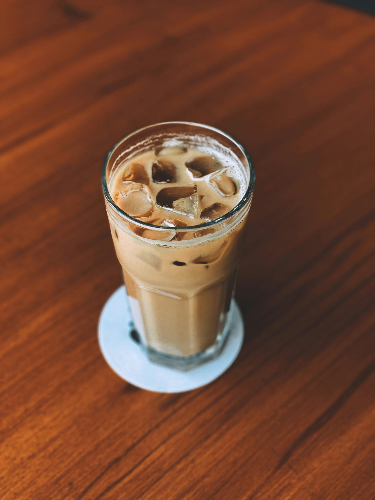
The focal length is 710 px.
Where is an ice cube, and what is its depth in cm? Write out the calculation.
Pixel: (180, 200)
Edges: (156, 194), (198, 204)
Apparent size = √((198 − 156)² + (204 − 194)²) = 43 px
Real size ≈ 2.5 cm
Distance from the camera = focal length × real size ÷ apparent size = 710 × 2.5 ÷ 43 = 41.3 cm
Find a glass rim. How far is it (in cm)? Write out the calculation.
Pixel: (187, 227)
Edges: (101, 185), (254, 179)
Apparent size = √((254 − 101)² + (185 − 179)²) = 153 px
Real size ≈ 8.4 cm
Distance from the camera = focal length × real size ÷ apparent size = 710 × 8.4 ÷ 153 = 39.0 cm
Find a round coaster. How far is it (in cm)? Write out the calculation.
Pixel: (138, 357)
Edges: (99, 338), (228, 367)
Apparent size = √((228 − 99)² + (367 − 338)²) = 132 px
Real size ≈ 9.1 cm
Distance from the camera = focal length × real size ÷ apparent size = 710 × 9.1 ÷ 132 = 48.9 cm
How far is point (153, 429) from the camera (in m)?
0.451
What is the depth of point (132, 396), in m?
0.467
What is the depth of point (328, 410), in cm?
46.0
